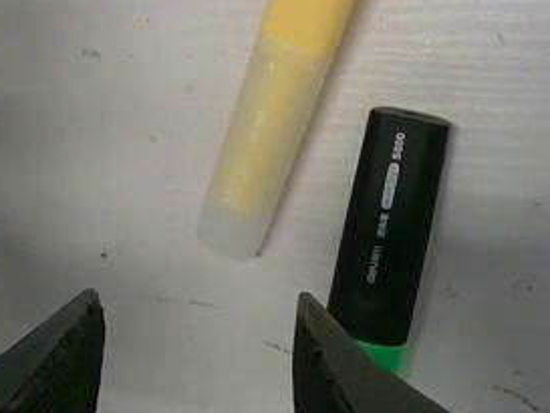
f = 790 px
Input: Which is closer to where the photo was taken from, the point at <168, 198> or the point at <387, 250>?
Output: That's the point at <387, 250>.
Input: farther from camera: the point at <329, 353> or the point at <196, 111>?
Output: The point at <196, 111> is further.
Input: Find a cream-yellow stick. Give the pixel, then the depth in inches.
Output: <291, 67>, 9.1 in
